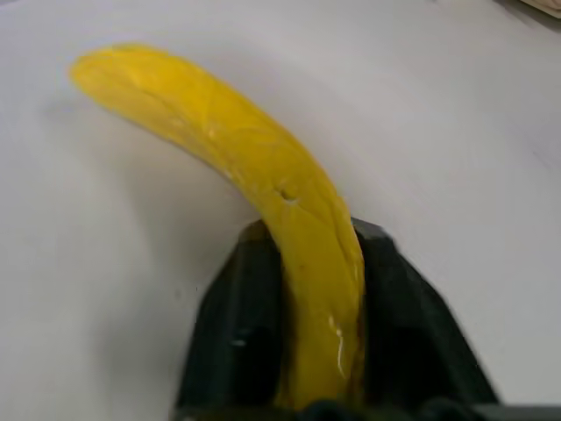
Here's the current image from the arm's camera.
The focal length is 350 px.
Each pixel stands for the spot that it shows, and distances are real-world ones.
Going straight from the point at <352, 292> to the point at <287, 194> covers 2.3cm.
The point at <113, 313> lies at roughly 9.6cm from the camera.
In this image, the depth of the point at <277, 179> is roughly 7.4cm.
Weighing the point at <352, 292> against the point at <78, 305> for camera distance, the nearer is the point at <352, 292>.
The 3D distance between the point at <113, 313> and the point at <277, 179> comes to 6.2cm.
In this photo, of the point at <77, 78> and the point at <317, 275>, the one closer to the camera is the point at <317, 275>.
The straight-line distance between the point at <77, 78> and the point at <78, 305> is 6.9cm.
